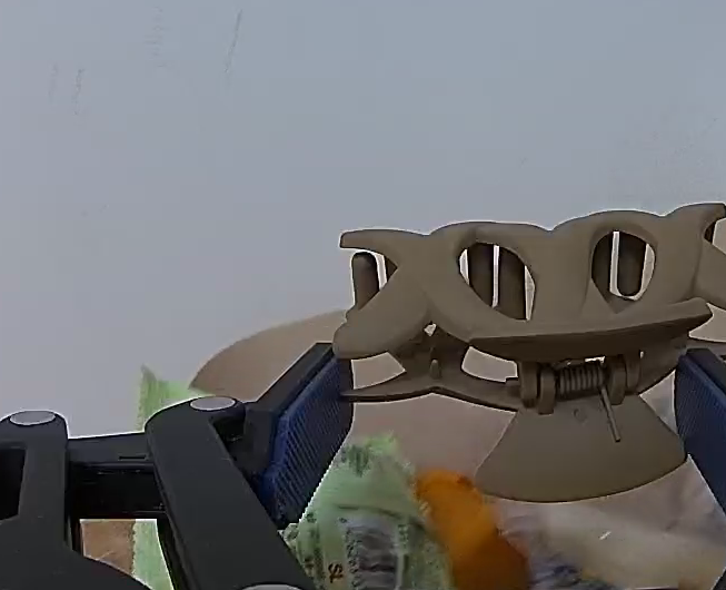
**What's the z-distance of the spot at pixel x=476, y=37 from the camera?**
It's roughly 0.367 m from the lens.

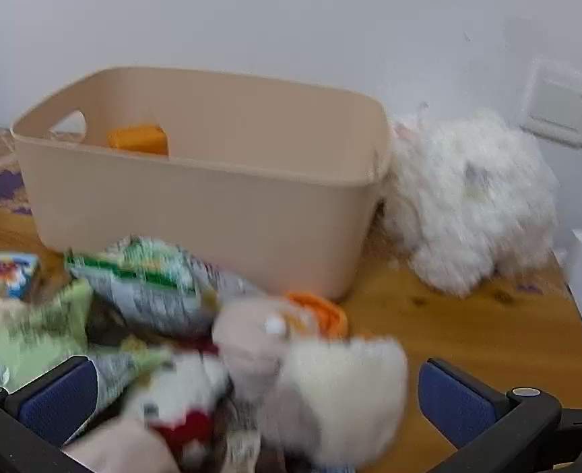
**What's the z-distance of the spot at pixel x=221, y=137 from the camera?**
It's roughly 0.509 m from the lens.

